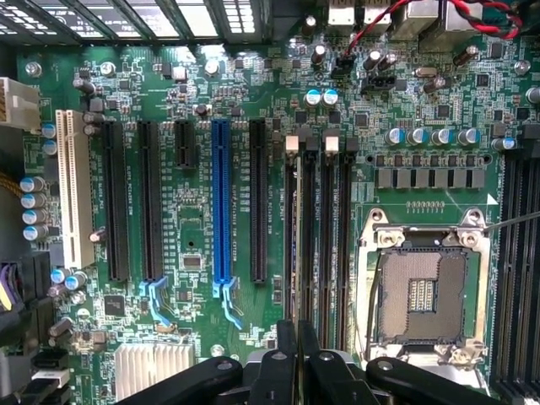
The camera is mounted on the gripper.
depth to the finned heatsink @ (153, 367) - 8 inches
depth to the board @ (210, 84) - 7 inches
depth to the open socket @ (422, 291) - 8 inches
depth to pixel (236, 184) - 7 inches
depth to pixel (472, 251) - 8 inches
depth to pixel (503, 178) - 7 inches
pixel (203, 51) depth value - 7 inches
camera range to pixel (94, 139) - 7 inches
